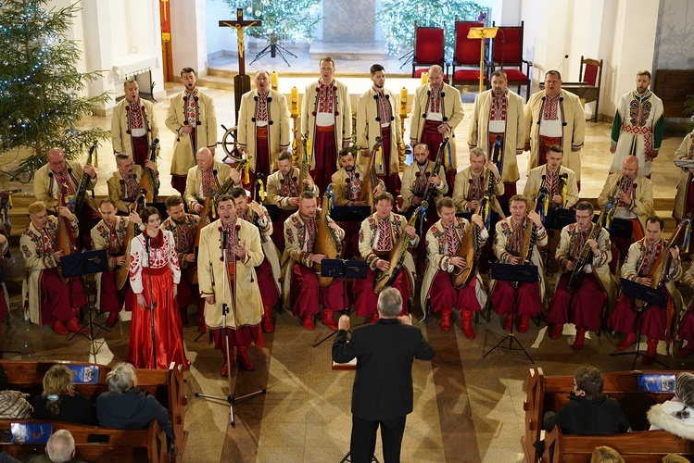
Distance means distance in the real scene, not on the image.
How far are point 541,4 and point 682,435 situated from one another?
1188 cm

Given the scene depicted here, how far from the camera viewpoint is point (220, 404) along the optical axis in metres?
7.25

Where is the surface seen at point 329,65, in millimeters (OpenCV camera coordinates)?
(-198, -1867, 10187)

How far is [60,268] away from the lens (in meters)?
8.38

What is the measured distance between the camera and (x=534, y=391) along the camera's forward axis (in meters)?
6.39

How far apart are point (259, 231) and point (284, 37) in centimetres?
1132

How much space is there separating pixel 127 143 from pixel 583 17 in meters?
8.09

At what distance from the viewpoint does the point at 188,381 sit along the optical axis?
759 cm

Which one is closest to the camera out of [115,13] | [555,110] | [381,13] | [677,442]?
[677,442]

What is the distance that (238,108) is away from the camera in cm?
1214

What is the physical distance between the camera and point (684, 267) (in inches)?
366

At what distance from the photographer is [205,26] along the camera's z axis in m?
17.9

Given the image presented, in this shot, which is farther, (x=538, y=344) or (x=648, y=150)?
(x=648, y=150)

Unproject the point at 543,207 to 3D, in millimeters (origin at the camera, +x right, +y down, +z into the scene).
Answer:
(1912, -230, 8837)

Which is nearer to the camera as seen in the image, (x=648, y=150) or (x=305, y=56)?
(x=648, y=150)

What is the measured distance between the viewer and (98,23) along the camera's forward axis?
46.2ft

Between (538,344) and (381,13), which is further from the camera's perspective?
(381,13)

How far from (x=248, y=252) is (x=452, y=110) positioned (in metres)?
3.82

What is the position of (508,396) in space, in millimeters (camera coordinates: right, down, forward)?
(1314, 1348, 7395)

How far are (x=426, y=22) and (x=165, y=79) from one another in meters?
5.36

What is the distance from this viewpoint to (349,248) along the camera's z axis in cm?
943

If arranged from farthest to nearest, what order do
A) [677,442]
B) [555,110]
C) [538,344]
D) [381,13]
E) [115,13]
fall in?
[381,13] → [115,13] → [555,110] → [538,344] → [677,442]

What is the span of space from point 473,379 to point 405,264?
53.7 inches
